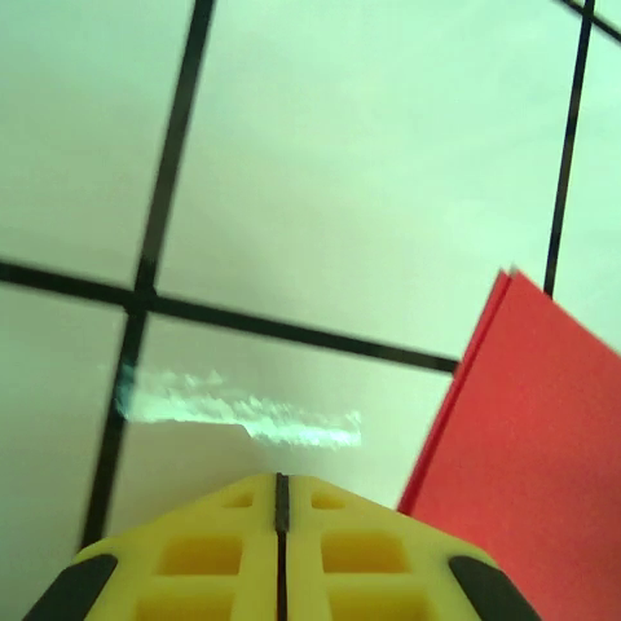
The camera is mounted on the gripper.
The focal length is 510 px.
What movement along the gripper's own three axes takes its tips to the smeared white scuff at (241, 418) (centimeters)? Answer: left: 0.8 centimetres, up: 1.2 centimetres and forward: 0.8 centimetres
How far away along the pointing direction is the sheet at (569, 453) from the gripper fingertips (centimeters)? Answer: 3.5 centimetres
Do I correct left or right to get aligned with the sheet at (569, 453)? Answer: right
